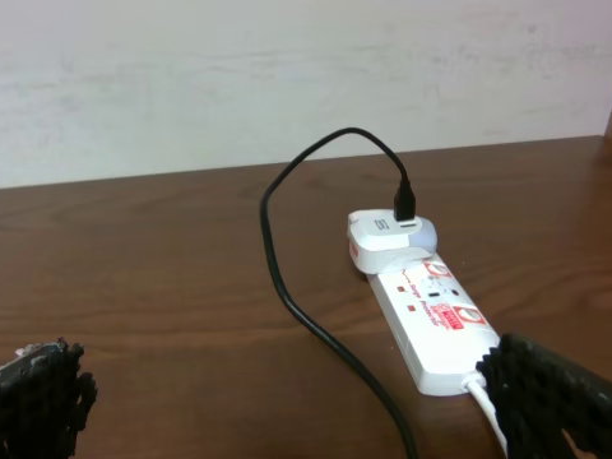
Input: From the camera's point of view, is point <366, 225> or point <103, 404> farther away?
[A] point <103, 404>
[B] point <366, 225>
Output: [B]
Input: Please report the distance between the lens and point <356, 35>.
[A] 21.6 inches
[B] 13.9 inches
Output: [A]
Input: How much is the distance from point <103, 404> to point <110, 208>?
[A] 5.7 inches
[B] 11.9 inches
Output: [B]
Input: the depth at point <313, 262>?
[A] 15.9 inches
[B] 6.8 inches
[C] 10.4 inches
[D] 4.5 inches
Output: [A]
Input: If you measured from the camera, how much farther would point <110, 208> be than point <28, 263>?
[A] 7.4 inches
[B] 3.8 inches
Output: [B]
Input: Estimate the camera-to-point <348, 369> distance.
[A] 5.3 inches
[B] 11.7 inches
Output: [B]
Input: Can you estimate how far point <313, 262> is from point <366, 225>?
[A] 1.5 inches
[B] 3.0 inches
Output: [B]
